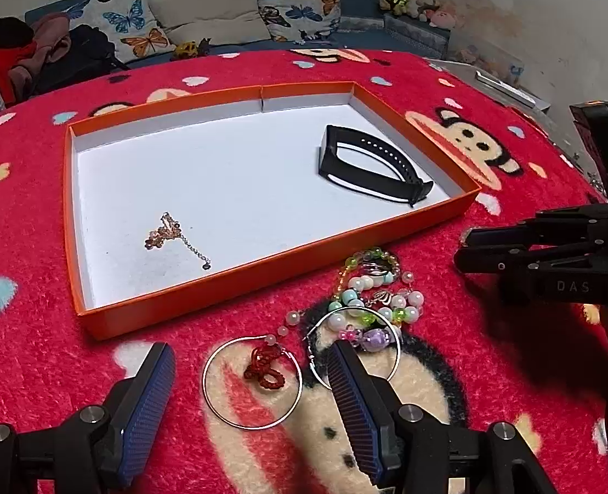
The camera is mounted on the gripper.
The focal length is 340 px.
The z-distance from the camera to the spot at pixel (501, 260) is 19.3 centimetres.
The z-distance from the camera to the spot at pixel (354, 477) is 13.2 centimetres.
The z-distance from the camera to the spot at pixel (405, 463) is 6.4 centimetres.
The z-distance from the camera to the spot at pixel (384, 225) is 20.4 centimetres.
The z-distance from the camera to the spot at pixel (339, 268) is 21.1 centimetres.
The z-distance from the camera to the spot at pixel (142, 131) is 26.3 centimetres.
